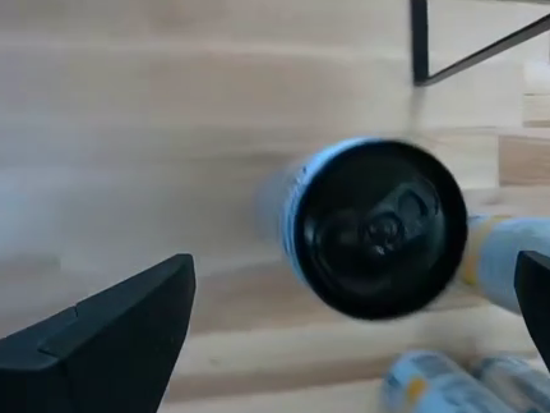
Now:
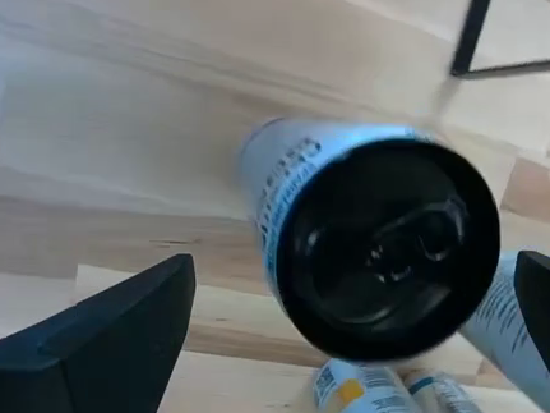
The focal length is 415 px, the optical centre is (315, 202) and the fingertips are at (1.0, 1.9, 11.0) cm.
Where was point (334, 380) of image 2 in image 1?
[399, 382]
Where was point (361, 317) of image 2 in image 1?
[375, 286]
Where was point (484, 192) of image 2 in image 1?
[439, 167]
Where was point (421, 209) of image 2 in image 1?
[395, 192]
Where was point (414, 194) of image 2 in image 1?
[386, 183]
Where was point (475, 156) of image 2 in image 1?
[459, 146]
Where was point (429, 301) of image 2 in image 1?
[427, 264]
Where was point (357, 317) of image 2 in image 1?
[372, 287]
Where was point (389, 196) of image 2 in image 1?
[367, 188]
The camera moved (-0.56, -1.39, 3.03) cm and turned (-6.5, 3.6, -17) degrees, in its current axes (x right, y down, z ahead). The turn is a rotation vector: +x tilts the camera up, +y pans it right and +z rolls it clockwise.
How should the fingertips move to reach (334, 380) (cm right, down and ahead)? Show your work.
In image 1: (399, 382)
Lens distortion: small
Without the rotation = (399, 382) rotated by (6.5, -3.6, 17) degrees = (323, 340)
Shift in y = 340 - 380 = -40 px
Pixels from centre = 340 - 202 = 138 px
Depth = (focal length × move down - pixels from centre × move ahead) / shift = (415 × (-1.39) - 138 × 3.03) / (-40) = (-576.85 - 418.14) / (-40) = -994.99 / (-40) = 24.9 cm
Right of the camera = (x - centre x) × depth / focal length = (334 - 315) × 24.9 / 415 = 1.1 cm
Down from the camera = (y - centre y) × depth / focal length = (380 - 202) × 24.9 / 415 = 10.7 cm
Offset = (right, down, depth) - fingertips = (1.1, 10.7, 24.9) - (1.0, 1.9, 11.0) = (0.1, 8.8, 13.9) cm
Would the fingertips close on that exact spot? no
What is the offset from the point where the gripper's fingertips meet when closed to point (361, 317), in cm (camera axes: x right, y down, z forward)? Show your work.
In image 1: (375, 286)
Lens distortion: small
Without the rotation = (375, 286) rotated by (6.5, -3.6, 17) degrees = (328, 248)
Shift in y = 248 - 317 = -69 px
Pixels from centre = 248 - 202 = 46 px
Depth = (focal length × move down - pixels from centre × move ahead) / shift = (415 × (-1.39) - 46 × 3.03) / (-69) = (-576.85 - 139.38) / (-69) = -716.23 / (-69) = 10.4 cm
Right of the camera = (x - centre x) × depth / focal length = (361 - 315) × 10.4 / 415 = 1.2 cm
Down from the camera = (y - centre y) × depth / focal length = (317 - 202) × 10.4 / 415 = 2.9 cm
Offset = (right, down, depth) - fingertips = (1.2, 2.9, 10.4) - (1.0, 1.9, 11.0) = (0.2, 1.0, -0.6) cm
Would the fingertips close on that exact spot? yes
